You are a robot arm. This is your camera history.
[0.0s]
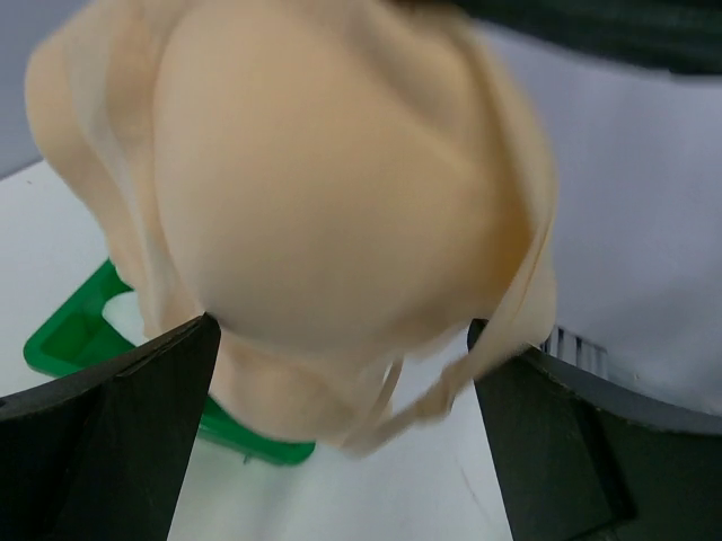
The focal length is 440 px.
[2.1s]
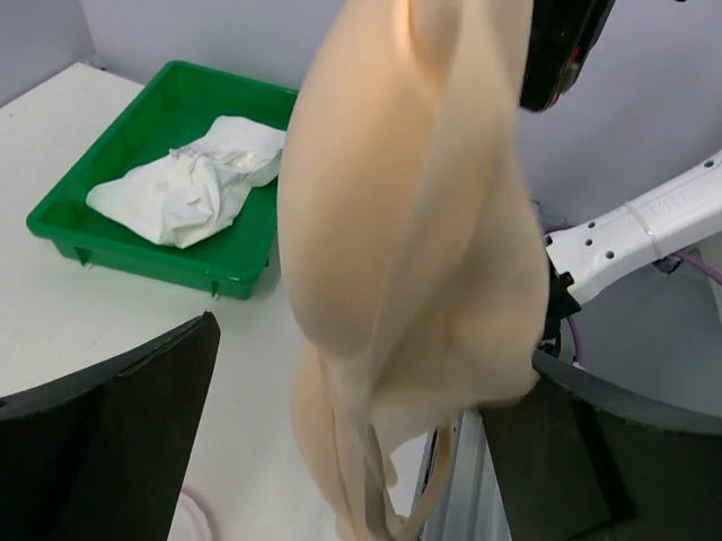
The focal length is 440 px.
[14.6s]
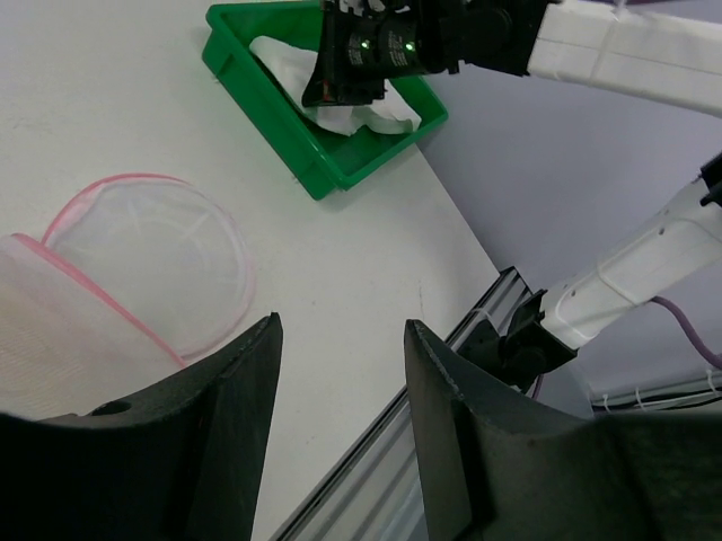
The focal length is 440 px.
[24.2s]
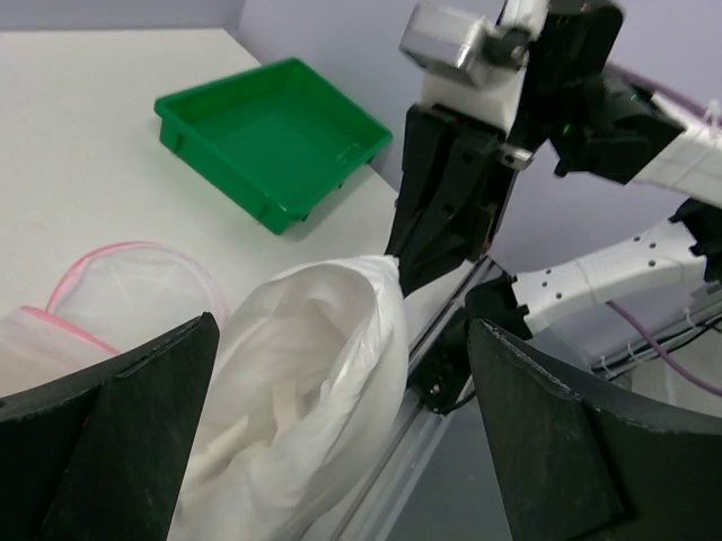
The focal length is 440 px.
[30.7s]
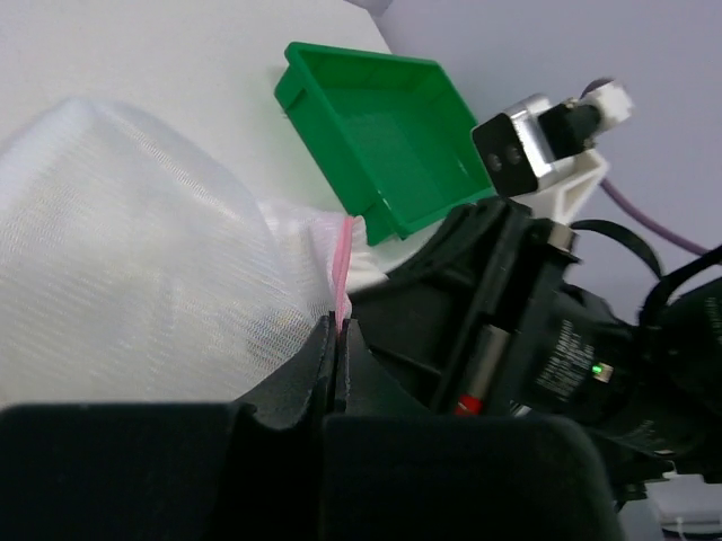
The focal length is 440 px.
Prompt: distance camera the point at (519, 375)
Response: approximately 170 millimetres

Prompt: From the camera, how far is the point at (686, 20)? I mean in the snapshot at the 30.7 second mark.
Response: approximately 564 millimetres

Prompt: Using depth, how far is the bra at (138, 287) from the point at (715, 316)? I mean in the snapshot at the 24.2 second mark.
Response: approximately 820 millimetres

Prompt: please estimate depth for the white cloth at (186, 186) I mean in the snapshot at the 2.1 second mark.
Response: approximately 556 millimetres

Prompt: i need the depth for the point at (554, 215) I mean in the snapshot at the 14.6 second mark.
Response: approximately 743 millimetres

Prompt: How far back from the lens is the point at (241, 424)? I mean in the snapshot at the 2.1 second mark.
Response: approximately 431 millimetres

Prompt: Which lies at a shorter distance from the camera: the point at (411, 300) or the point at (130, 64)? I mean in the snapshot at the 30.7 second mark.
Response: the point at (411, 300)

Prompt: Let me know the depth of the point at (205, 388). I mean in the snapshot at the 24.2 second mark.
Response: approximately 140 millimetres

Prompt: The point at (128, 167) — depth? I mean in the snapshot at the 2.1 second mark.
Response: approximately 591 millimetres

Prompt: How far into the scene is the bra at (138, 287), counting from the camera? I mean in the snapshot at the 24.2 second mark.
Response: approximately 474 millimetres

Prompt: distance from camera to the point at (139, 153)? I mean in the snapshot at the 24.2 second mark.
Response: approximately 590 millimetres

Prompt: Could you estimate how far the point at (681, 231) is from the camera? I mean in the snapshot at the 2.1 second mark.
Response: approximately 367 millimetres

